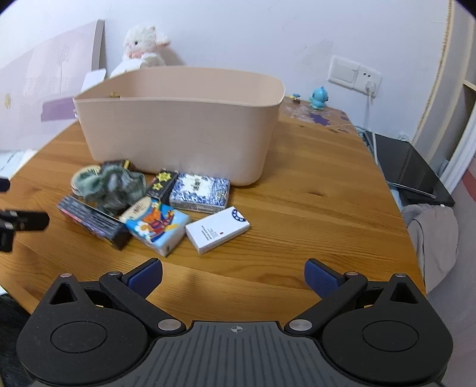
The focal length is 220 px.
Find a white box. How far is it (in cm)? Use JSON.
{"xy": [217, 229], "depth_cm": 22.4}
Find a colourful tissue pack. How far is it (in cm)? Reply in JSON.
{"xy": [158, 226], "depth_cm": 20.9}
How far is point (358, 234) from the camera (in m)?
0.255
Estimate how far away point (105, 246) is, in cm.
20.9
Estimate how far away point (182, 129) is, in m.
0.224
